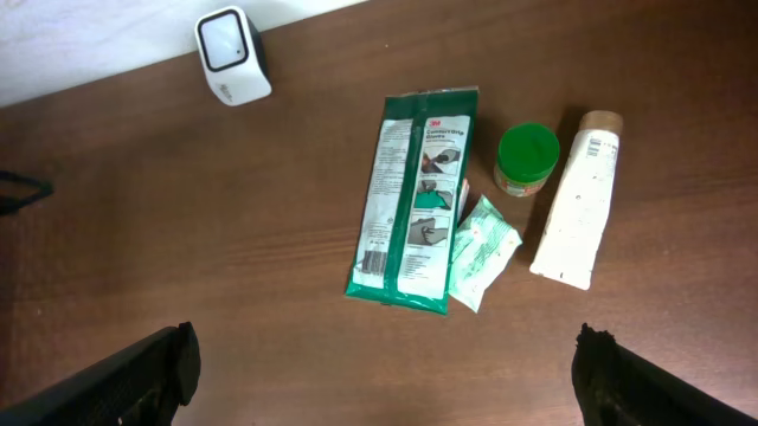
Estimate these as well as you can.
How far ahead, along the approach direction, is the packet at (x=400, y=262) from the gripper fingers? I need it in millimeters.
350 millimeters.

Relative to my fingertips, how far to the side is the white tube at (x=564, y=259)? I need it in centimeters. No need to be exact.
22 centimeters right.

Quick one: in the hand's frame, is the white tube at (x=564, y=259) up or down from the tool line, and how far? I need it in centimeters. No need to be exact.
17 centimeters down.

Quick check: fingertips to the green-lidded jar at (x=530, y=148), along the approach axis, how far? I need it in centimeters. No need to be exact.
36 centimeters.

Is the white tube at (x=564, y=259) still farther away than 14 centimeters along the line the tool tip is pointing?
Yes.

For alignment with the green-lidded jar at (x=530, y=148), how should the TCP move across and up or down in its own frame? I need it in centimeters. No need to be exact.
17 centimeters right and 4 centimeters down.

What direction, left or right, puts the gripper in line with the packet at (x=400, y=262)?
Right.

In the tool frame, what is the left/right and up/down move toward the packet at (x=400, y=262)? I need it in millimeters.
30 millimeters right and 192 millimeters down.

